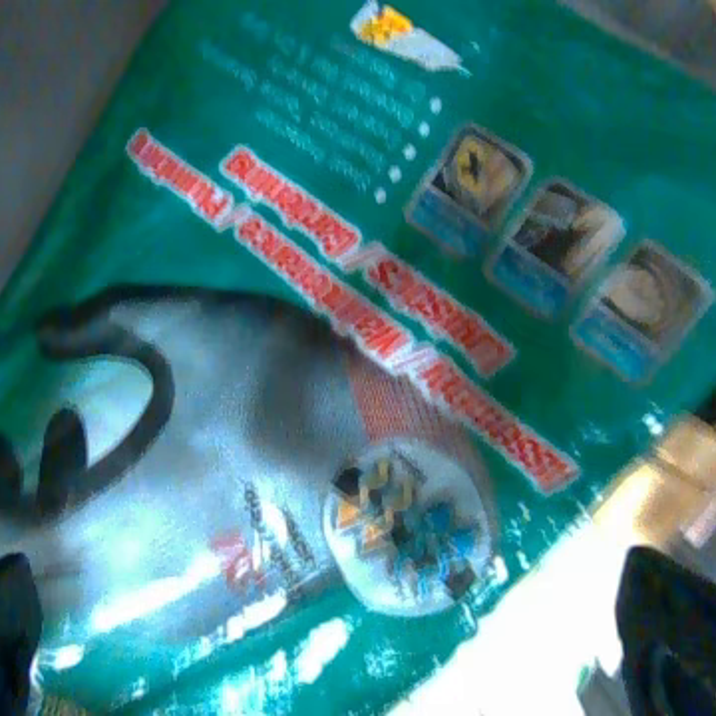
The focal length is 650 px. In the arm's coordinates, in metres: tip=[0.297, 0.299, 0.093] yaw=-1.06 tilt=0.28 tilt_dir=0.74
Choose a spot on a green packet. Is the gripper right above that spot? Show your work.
Green packet: at (275, 480)
Where the gripper would land: (337, 504)
Offset right in the image ≈ -0.013 m
Offset up in the image ≈ 0.003 m
Image right, in the arm's axes = (cos(yaw), sin(yaw)) = (cos(-1.06), sin(-1.06)) = (0.489, -0.872)
Image up, in the arm's axes = (-sin(yaw), cos(yaw)) = (0.872, 0.489)
Move = offset right × image right + offset up × image up = -0.013 × (0.489, -0.872) + 0.003 × (0.872, 0.489) = (-0.004, 0.013) m
New position = tip + move = (0.297, 0.299) + (-0.004, 0.013) = (0.293, 0.312) m
Length of the move = √((-0.004)² + 0.013²) = 0.014 m
Lined up (within 0.02 m)? 0.014 < 0.02, so yes
